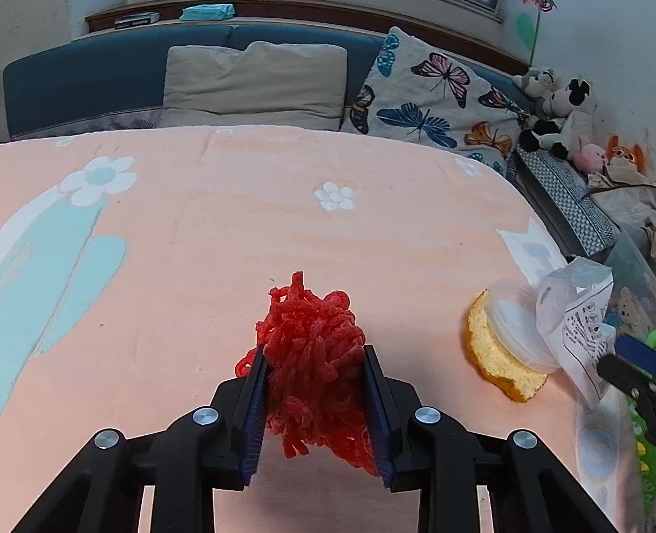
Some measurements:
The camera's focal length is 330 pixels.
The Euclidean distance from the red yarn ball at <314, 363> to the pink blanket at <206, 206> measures 22.3cm.
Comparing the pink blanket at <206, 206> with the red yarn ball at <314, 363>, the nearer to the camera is the red yarn ball.
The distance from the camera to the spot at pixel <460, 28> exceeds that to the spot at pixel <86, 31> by 51.4cm.
